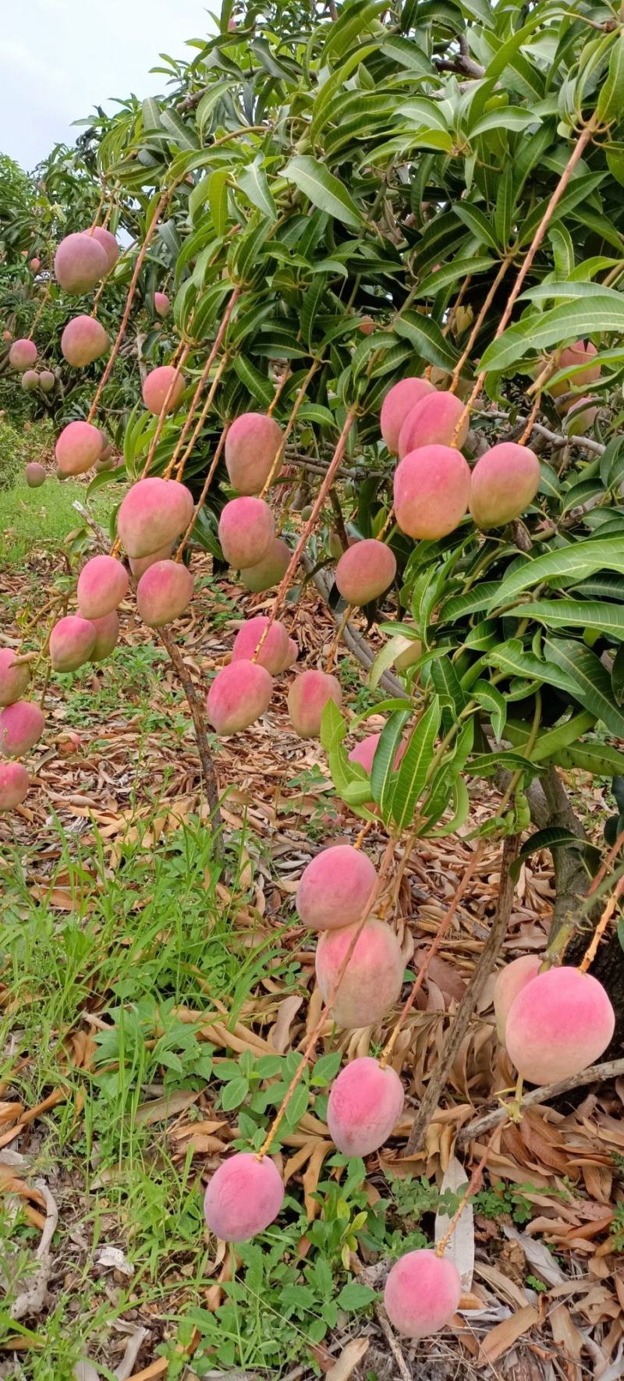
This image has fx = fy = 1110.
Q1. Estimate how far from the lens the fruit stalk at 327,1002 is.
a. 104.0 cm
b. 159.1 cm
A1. a

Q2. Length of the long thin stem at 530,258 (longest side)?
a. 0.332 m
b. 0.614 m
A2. a

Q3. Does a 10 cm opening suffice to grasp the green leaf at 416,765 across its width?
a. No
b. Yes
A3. b

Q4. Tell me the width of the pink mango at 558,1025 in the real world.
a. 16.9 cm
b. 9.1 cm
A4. b

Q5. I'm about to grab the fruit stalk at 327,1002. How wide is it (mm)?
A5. 6 mm.

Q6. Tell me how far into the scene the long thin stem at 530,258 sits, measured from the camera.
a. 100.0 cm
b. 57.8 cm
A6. a

